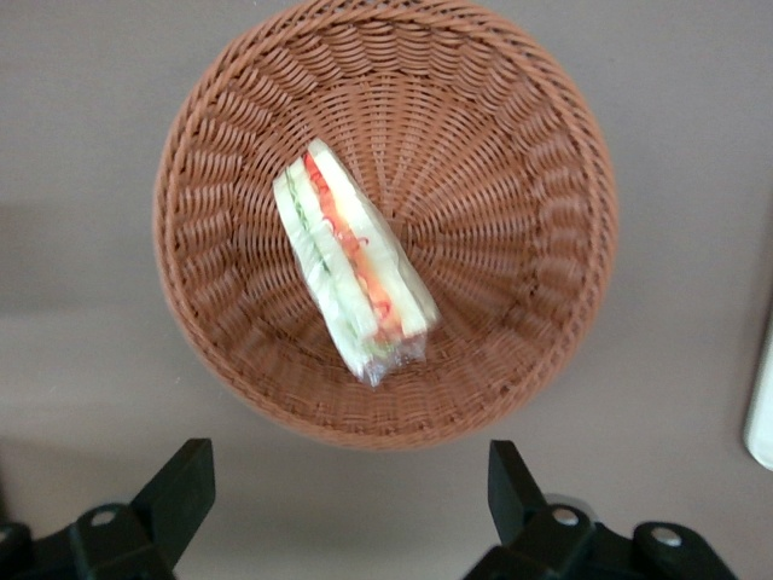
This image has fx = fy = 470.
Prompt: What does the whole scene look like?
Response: A wrapped sandwich with white bread and a red and green filling lies in a round woven basket on a plain grey surface. Two black gripper fingers reach in from the bottom edge, and part of a white object shows at the right edge.

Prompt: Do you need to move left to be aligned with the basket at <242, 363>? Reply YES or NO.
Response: YES

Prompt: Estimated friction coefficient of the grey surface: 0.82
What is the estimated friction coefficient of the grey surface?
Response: The estimated friction coefficient of the grey surface is 0.82.

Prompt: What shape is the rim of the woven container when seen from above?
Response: Round

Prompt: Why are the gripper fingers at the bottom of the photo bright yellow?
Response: The gripper fingers are black, not bright yellow.

